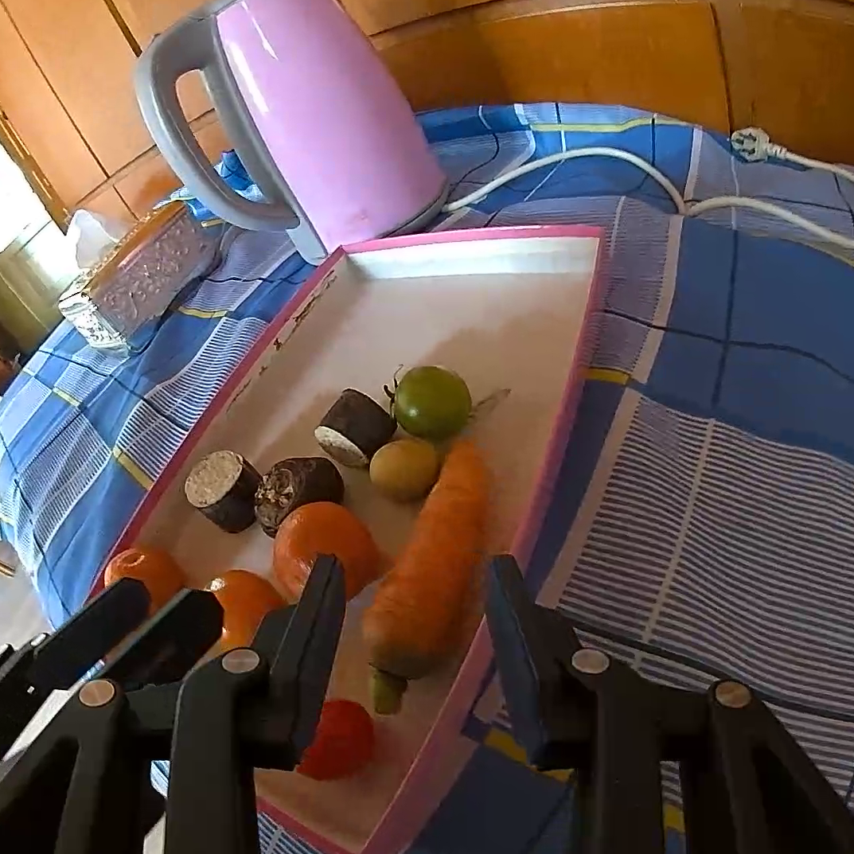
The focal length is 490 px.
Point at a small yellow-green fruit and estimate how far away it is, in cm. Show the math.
Pixel: (405, 469)
Edge pixels: (393, 501), (415, 437)
Size in pixels = √((415 − 393)² + (501 − 437)²) = 68 px
True size ≈ 2.7 cm
Depth = focal length × true size / size in pixels = 490 × 2.7 / 68 = 19.5 cm
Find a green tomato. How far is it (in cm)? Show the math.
Pixel: (433, 401)
Edge pixels: (394, 391), (470, 416)
Size in pixels = √((470 − 394)² + (416 − 391)²) = 80 px
True size ≈ 3.4 cm
Depth = focal length × true size / size in pixels = 490 × 3.4 / 80 = 20.8 cm
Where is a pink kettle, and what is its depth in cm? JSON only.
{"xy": [298, 113], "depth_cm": 27.9}
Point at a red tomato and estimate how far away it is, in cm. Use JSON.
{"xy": [337, 738], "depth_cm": 13.1}
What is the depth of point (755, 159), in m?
0.29
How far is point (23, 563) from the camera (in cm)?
32.6
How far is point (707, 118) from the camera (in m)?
0.31
